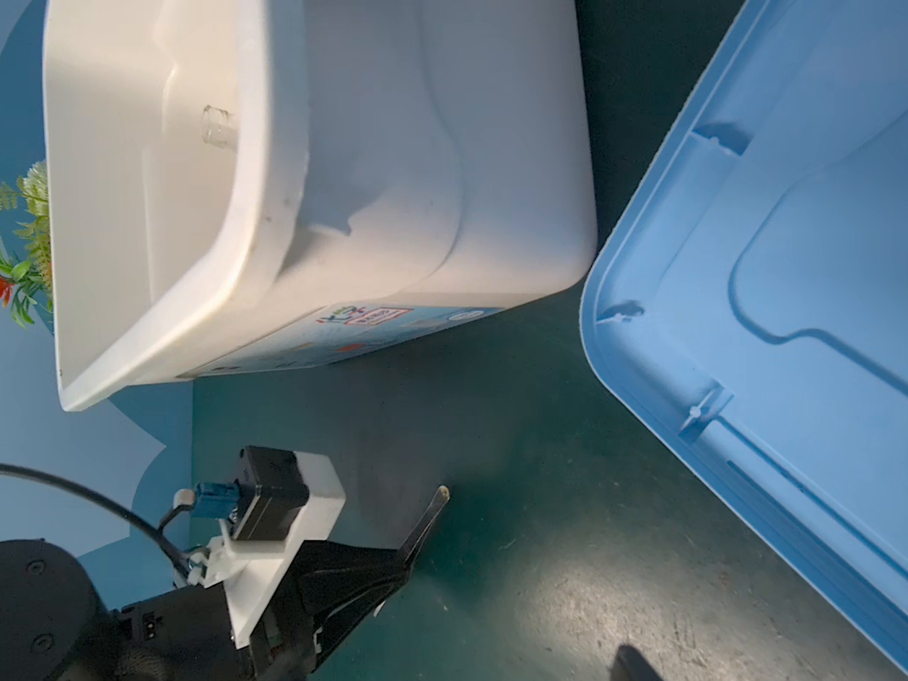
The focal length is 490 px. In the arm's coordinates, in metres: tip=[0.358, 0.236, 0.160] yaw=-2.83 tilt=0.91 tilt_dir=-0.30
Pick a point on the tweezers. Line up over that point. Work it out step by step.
Tweezers: pixel (426, 522)
Spot straight below the gripper: (706, 531)
Error right in the image ~ -0.165 m
Error up in the image ~ -0.023 m
Image right, in the arm's axes = (cos(yaw), sin(yaw)) = (cos(-2.83), sin(-2.83)) = (-0.952, -0.307)
Image up, in the arm's axes = (-sin(yaw), cos(yaw)) = (0.307, -0.952)
Move = error right * image right + error up * image up = -0.165 * (-0.952, -0.307) + (-0.023) * (0.307, -0.952) = (0.150, 0.073) m
Target = tip + move = (0.358, 0.236) + (0.150, 0.073) = (0.508, 0.309) m
Distance to move = sqrt(0.150**2 + 0.073**2) = 0.167 m
Lined up already (within 0.02 m)? 0.167 >= 0.02, so no
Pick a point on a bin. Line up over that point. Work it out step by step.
Bin: pixel (387, 188)
Spot straight below the gripper: (706, 531)
Error right in the image ~ -0.034 m
Error up in the image ~ 0.102 m
Image right, in the arm's axes = (cos(yaw), sin(yaw)) = (cos(-2.83), sin(-2.83)) = (-0.952, -0.307)
Image up, in the arm's axes = (-sin(yaw), cos(yaw)) = (0.307, -0.952)
Move = error right * image right + error up * image up = -0.034 * (-0.952, -0.307) + 0.102 * (0.307, -0.952) = (0.064, -0.087) m
Target = tip + move = (0.358, 0.236) + (0.064, -0.087) = (0.422, 0.149) m
Distance to move = sqrt(0.064**2 + (-0.087)**2) = 0.108 m
Lined up already (within 0.02 m)? 0.108 >= 0.02, so no
